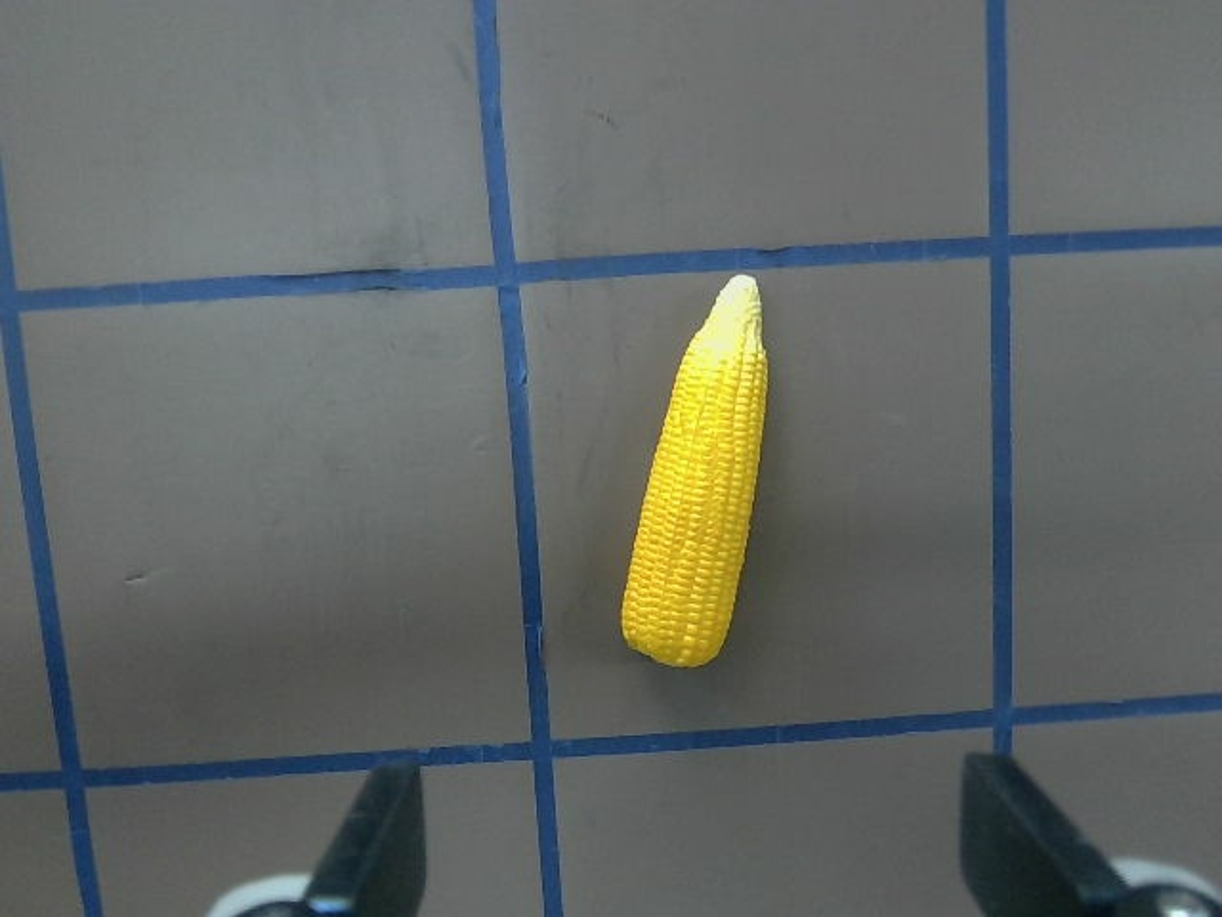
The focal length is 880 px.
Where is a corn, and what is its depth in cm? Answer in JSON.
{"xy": [690, 549], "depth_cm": 39.4}
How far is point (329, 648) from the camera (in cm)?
43.9
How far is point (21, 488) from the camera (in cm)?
42.6
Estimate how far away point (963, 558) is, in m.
0.444
